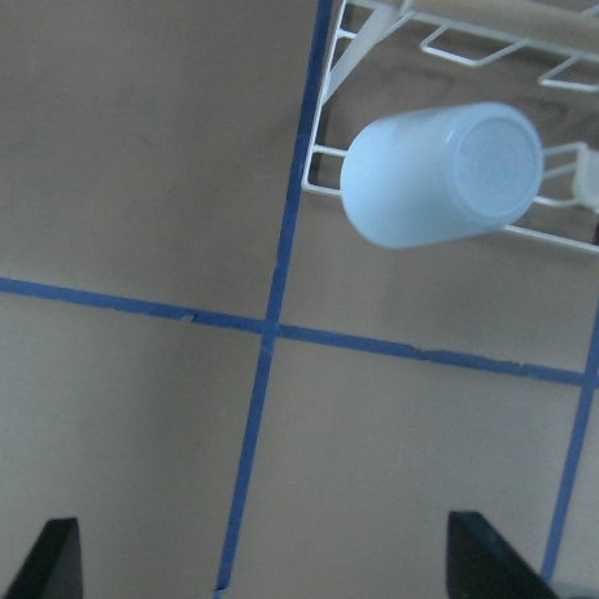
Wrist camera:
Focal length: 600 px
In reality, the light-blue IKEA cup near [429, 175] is 64 mm wide.
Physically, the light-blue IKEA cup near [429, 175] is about 103 mm in length.
